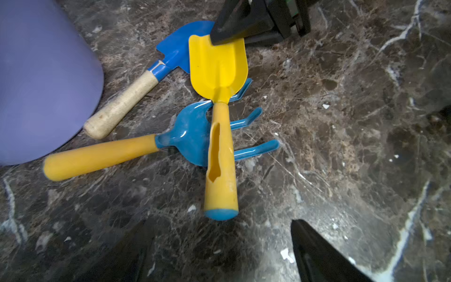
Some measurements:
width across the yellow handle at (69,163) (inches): 1
